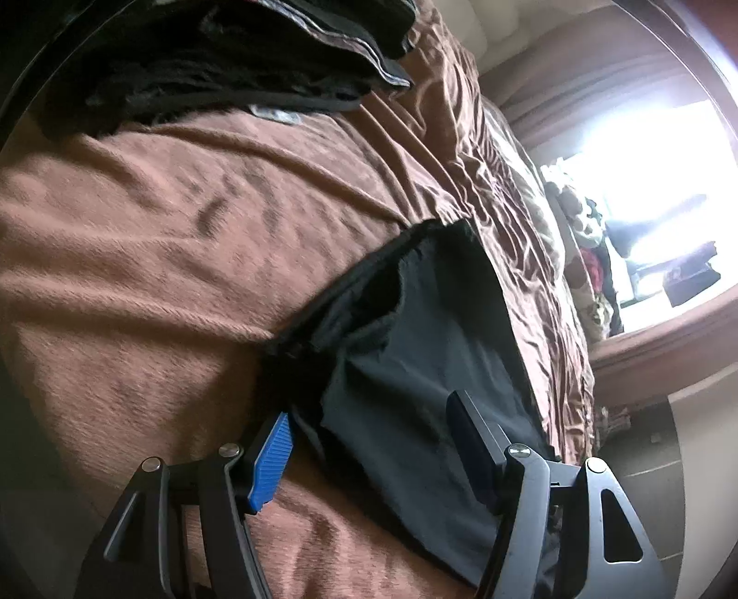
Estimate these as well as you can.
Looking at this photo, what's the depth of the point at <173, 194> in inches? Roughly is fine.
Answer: 4 inches
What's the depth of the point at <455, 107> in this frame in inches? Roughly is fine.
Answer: 14 inches
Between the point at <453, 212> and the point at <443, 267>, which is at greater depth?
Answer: the point at <453, 212>
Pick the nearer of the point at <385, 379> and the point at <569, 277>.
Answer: the point at <385, 379>
